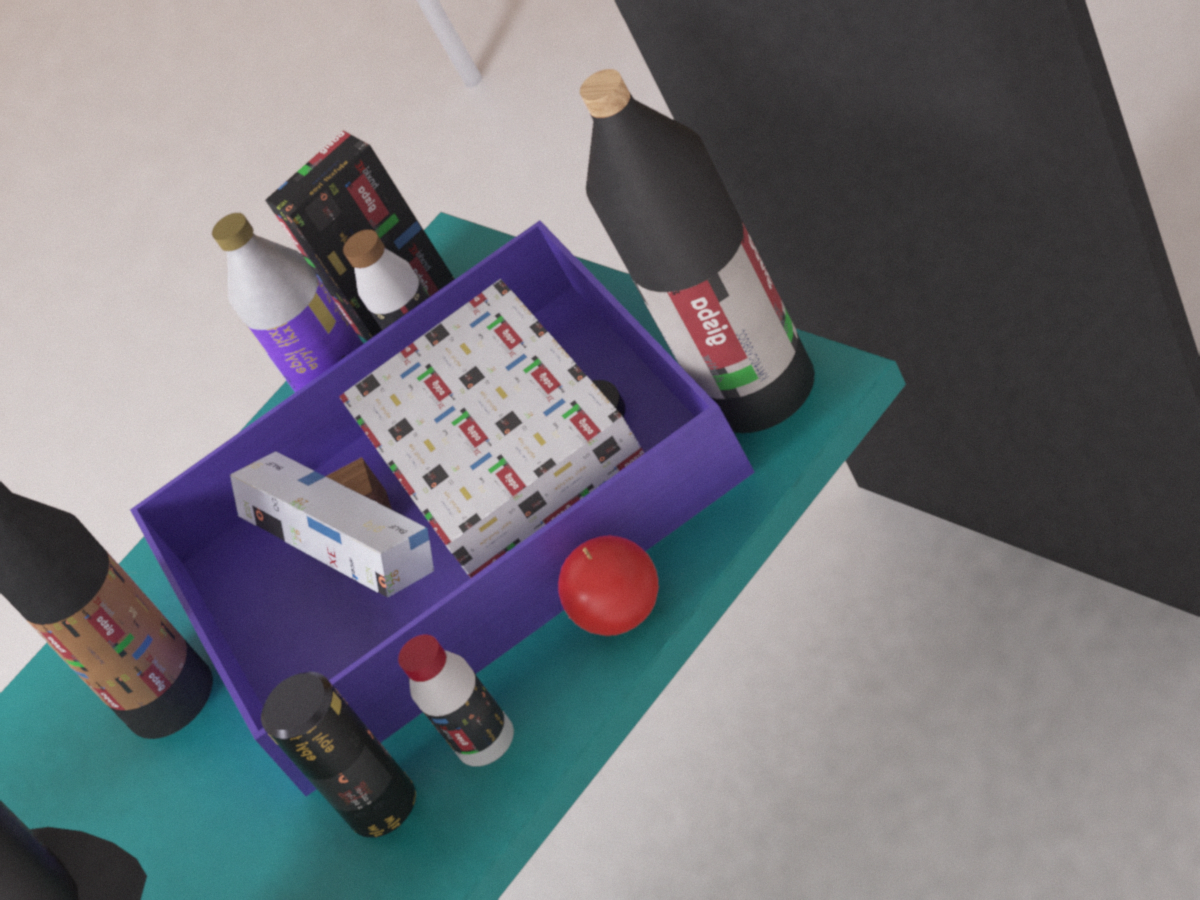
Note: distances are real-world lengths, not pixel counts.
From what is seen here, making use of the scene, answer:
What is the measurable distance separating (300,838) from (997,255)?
83.1 cm

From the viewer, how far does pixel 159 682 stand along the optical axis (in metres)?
1.714

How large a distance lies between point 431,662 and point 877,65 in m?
0.702

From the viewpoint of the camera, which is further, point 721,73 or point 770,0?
point 721,73

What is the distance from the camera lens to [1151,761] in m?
2.241

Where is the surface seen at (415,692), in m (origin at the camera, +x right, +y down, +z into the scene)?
(-0.125, 0.164, 1.558)

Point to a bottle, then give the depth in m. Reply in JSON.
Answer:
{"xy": [283, 303], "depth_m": 1.808}

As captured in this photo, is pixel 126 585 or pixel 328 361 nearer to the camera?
pixel 126 585

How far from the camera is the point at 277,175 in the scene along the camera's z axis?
3.506 m

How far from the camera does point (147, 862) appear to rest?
167.1 cm

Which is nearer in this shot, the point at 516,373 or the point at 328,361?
the point at 516,373

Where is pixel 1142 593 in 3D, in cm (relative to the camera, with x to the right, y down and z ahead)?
(55.8, 14.8, 236.8)

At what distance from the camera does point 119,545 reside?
10.113ft

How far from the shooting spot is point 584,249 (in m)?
3.097

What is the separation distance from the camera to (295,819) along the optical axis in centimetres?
164.1

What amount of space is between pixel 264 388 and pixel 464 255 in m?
1.243

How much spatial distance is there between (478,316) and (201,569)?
0.314 meters

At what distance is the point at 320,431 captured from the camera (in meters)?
1.859
